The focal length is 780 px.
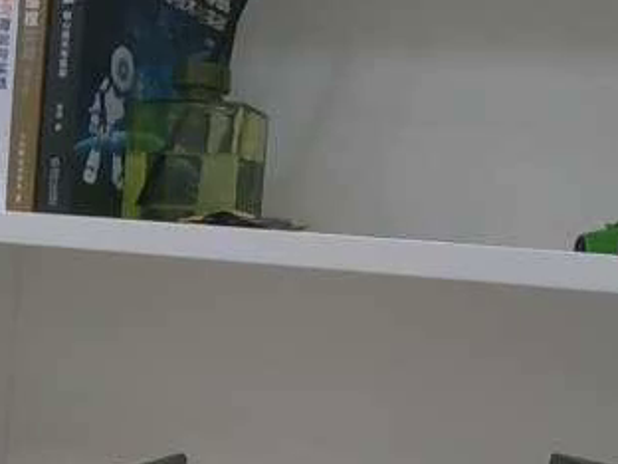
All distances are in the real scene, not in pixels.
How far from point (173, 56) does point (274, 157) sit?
117 millimetres

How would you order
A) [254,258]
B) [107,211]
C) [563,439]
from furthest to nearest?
[563,439] → [107,211] → [254,258]

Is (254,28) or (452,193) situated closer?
(452,193)

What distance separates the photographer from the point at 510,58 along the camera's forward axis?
1.993ft

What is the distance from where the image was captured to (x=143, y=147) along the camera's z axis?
544 mm

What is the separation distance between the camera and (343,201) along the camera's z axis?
0.634 meters

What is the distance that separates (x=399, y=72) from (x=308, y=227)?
144 mm

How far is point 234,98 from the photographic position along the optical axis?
2.175 ft

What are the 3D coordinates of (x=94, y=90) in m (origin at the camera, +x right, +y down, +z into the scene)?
(-0.138, -0.090, 0.507)

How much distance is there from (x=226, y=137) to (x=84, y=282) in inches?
9.40

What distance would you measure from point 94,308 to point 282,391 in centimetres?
18.4

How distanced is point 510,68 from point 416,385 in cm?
25.8

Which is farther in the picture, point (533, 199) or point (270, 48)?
point (270, 48)

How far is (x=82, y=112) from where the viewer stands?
49.7cm

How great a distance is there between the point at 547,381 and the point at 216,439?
0.275 meters

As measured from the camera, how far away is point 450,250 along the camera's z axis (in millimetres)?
381

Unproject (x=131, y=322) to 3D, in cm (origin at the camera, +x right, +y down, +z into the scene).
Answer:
(-15.4, 7.9, 67.1)

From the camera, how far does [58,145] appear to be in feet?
1.614

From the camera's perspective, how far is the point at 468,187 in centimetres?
61.0

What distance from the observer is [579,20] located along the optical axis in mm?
596

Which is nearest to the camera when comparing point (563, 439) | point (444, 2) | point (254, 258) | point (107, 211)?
point (254, 258)

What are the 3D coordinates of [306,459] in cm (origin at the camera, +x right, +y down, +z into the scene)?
(-0.3, 18.7, 62.7)
